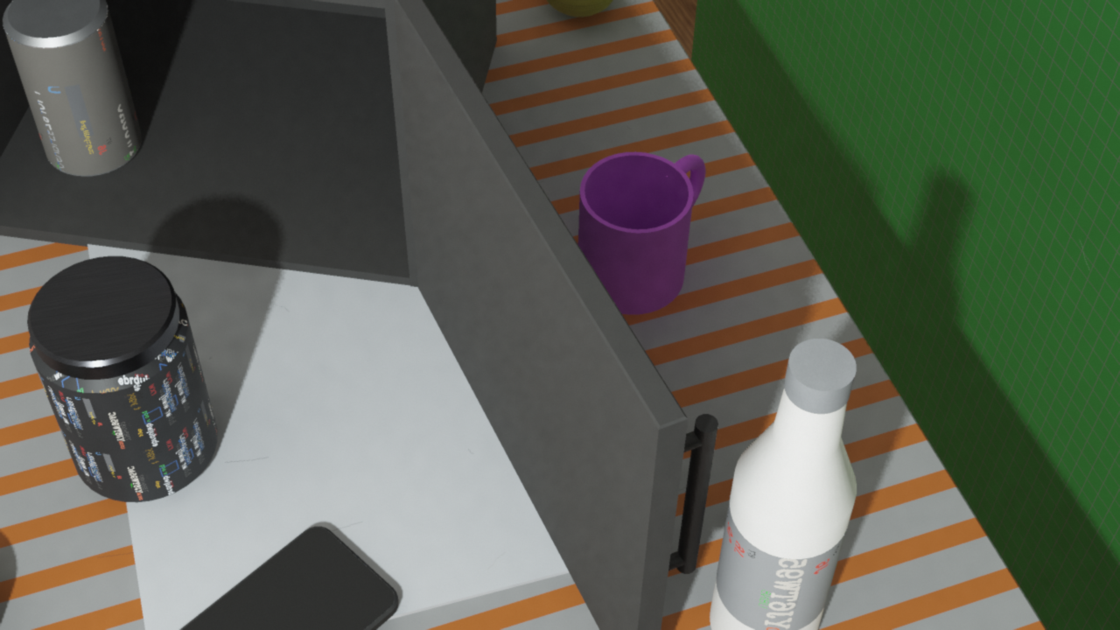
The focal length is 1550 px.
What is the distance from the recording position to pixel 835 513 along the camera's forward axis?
0.74 m

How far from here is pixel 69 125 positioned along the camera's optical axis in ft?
3.37

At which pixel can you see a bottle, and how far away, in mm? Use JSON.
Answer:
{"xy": [790, 501], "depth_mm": 733}

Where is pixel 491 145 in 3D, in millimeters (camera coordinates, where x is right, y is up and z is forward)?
(-34, 83, 760)

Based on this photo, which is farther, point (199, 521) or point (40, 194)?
point (40, 194)

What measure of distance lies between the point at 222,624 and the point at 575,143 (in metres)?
0.44

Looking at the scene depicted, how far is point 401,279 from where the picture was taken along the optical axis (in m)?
1.01

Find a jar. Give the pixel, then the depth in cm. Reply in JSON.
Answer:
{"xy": [122, 377], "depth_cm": 82.1}

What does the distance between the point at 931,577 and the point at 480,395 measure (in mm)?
286

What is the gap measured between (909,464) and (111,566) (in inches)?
18.62

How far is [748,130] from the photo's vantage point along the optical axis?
1.59m

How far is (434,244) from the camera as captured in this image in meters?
0.93

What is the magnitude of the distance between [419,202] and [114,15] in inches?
15.37

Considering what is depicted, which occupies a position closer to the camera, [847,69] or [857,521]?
[857,521]

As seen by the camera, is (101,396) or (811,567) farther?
(101,396)

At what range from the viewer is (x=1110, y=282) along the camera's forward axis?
41.03 inches

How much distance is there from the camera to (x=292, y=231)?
103.8 centimetres

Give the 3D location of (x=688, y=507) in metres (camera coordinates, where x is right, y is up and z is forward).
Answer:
(0.064, -0.096, 0.773)

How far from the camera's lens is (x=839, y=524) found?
0.75 metres
